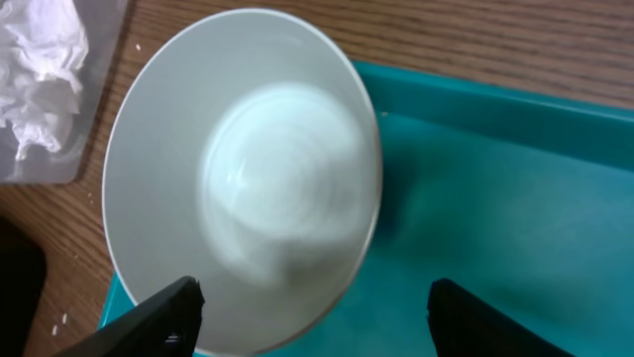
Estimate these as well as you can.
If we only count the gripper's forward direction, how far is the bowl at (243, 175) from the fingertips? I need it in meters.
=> 0.074m
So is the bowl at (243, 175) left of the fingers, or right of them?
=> Left
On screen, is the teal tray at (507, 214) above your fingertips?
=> Yes
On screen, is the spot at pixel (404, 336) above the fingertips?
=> No
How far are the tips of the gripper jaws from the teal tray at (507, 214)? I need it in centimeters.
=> 7.8cm
